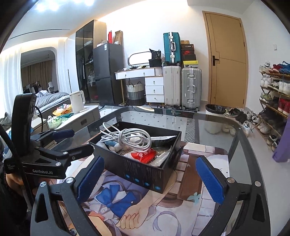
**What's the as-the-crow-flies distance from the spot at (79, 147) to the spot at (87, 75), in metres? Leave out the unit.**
3.01

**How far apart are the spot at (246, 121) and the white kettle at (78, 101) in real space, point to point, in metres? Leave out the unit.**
2.00

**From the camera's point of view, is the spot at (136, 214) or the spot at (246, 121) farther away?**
spot at (246, 121)

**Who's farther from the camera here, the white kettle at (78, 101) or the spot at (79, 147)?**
white kettle at (78, 101)

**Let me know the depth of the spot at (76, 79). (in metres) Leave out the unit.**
2.44

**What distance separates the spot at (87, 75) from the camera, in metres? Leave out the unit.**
2.34

